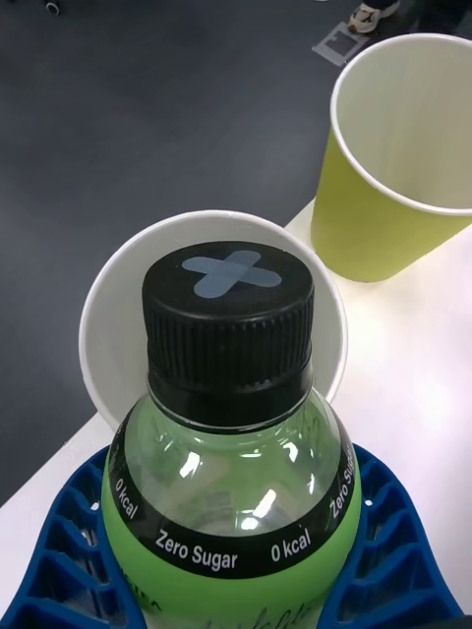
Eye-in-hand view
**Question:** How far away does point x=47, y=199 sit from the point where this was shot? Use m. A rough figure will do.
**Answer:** Roughly 1.5 m.

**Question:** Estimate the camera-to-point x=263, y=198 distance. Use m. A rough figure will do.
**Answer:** Roughly 1.5 m.

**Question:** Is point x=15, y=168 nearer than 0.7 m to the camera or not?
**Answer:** No.

